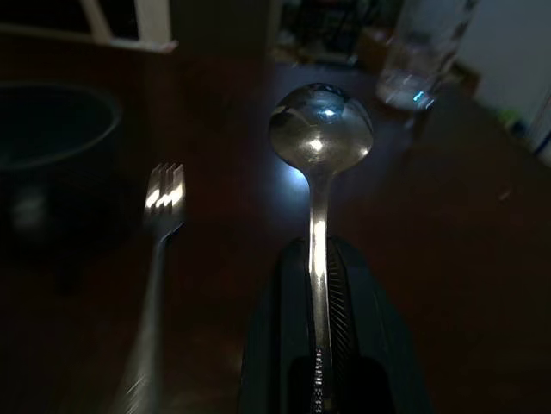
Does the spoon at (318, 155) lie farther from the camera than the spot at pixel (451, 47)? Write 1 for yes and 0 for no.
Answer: 0
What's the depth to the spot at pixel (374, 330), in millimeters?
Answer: 71 mm or so.
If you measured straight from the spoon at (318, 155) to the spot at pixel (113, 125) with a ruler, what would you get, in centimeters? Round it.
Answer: Looks like 14 cm.
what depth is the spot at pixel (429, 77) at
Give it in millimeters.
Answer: About 413 mm from the camera.
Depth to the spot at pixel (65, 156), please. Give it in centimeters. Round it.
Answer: Roughly 18 cm.
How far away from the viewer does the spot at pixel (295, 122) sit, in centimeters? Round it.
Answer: That's 13 cm.
